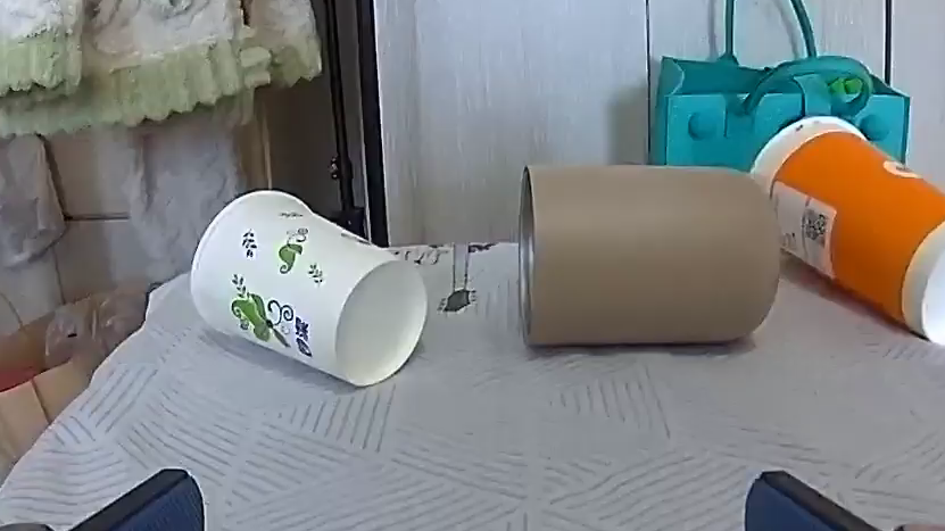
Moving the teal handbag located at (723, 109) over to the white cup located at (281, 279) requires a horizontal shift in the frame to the left.
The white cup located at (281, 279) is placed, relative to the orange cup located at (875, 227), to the left in this shot.
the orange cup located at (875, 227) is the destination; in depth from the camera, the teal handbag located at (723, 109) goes closer
